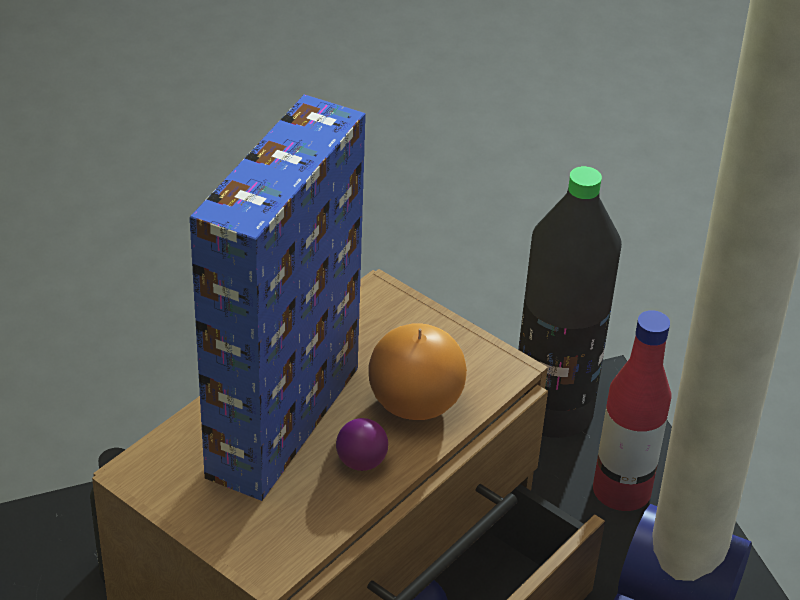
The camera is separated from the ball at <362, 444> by 1.34 meters.
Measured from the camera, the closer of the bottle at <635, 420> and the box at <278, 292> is the box.
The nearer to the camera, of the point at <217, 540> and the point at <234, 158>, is the point at <217, 540>.
